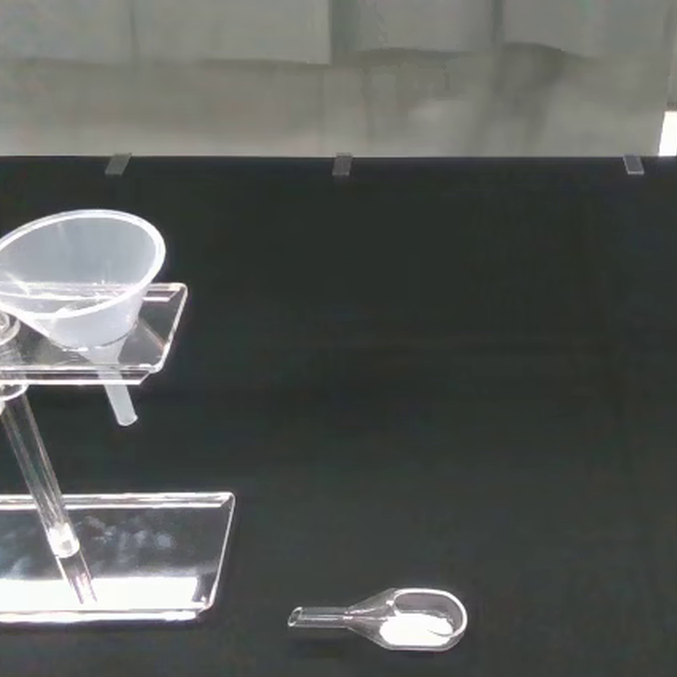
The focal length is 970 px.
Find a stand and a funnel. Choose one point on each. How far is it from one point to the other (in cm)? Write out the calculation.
Stand: pixel (40, 557), depth ≈ 62.7 cm
Funnel: pixel (72, 274), depth ≈ 51.7 cm
Offset in the image plane ≈ 18.1 cm
Depth offset = 62.7 - 51.7 = 11.0 cm
Total distance = √(offset in the image plane² + depth offset²) = √(18.1² + 11.0²) = 21.2 cm
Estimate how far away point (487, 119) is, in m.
1.44
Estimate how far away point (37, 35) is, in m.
1.27
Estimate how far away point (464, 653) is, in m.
0.58
